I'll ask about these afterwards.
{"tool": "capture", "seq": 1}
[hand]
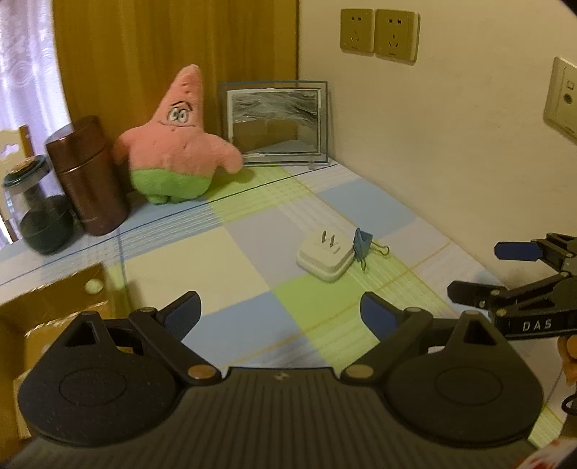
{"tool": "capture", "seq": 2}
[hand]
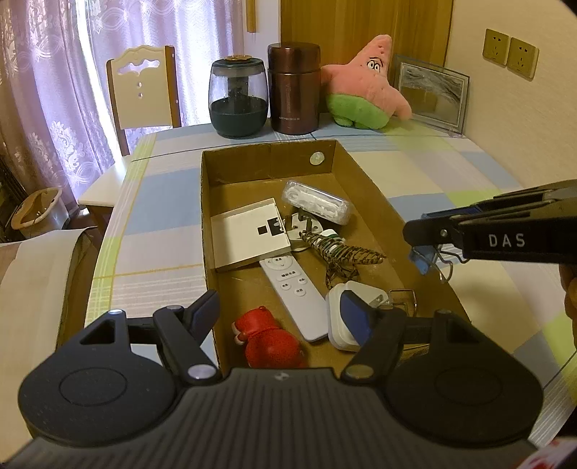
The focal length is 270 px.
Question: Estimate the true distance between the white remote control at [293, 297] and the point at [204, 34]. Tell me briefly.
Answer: Roughly 1349 millimetres.

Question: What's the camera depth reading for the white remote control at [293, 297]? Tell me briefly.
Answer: Somewhere near 253 millimetres.

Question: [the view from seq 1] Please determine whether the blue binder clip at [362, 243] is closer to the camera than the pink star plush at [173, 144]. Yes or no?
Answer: yes

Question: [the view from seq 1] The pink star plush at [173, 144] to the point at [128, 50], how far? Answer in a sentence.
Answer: It comes to 211 millimetres.

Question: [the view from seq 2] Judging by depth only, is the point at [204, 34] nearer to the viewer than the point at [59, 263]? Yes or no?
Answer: no

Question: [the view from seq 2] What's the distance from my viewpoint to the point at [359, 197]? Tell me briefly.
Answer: Depth: 362 millimetres.

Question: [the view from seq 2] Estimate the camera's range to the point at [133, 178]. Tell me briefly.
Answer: Somewhere near 430 millimetres.

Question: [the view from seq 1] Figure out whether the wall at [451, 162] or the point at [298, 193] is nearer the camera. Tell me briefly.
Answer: The wall at [451, 162].

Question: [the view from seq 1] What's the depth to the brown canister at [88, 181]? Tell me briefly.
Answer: 346 millimetres or so.

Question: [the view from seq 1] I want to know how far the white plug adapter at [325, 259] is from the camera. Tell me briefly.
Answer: 321 millimetres, roughly.

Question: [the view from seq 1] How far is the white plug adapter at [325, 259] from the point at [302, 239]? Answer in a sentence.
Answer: They're about 72 millimetres apart.

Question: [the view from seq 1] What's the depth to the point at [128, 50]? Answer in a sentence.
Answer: Its depth is about 338 millimetres.

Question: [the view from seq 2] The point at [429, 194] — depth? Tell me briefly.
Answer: 401 millimetres from the camera.

